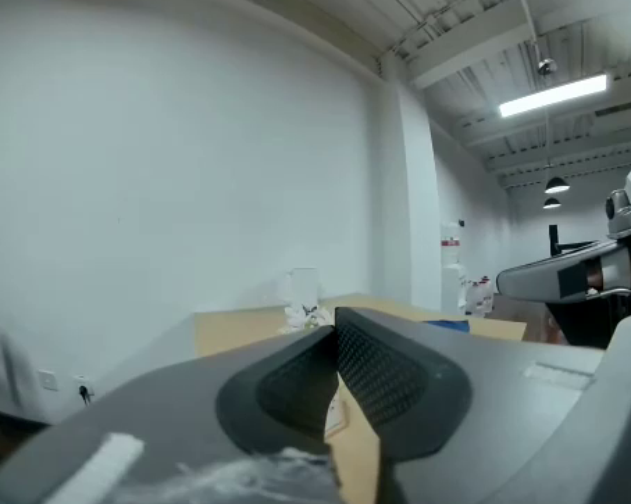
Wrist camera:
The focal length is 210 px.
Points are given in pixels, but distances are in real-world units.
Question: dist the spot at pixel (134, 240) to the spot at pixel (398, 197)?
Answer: 1.60 meters

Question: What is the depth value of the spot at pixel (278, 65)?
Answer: 0.99 meters

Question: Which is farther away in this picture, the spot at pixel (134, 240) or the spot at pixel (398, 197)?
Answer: The spot at pixel (398, 197)

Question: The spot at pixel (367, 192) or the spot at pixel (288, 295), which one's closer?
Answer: The spot at pixel (288, 295)

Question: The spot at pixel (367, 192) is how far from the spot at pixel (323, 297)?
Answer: 0.82 meters

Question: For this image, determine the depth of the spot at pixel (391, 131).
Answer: 1.45 meters

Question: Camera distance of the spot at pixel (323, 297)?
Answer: 1.29 meters

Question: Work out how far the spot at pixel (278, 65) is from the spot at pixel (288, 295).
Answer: 1.38 meters

